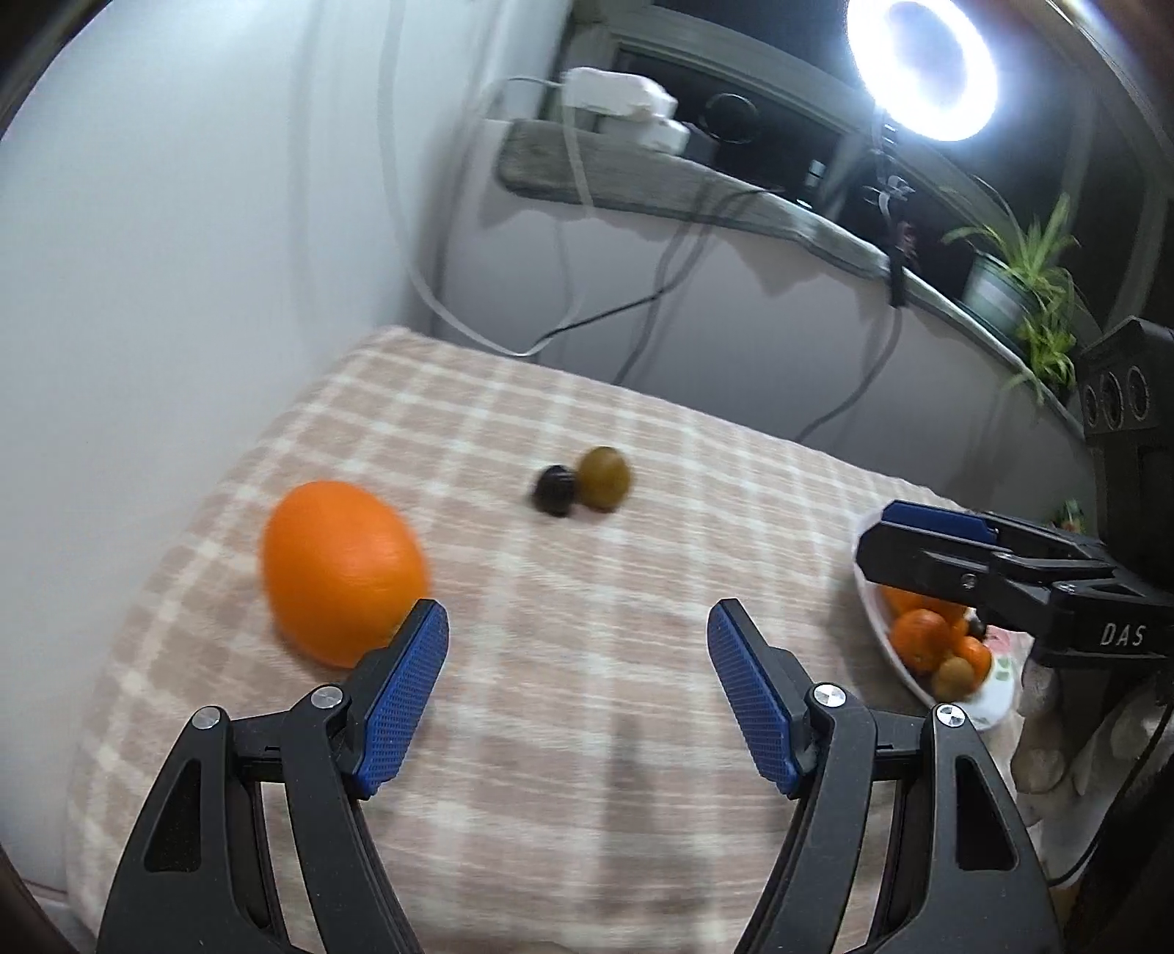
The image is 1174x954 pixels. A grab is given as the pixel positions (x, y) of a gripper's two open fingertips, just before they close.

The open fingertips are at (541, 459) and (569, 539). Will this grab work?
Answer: Yes

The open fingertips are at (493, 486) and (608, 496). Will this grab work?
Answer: No

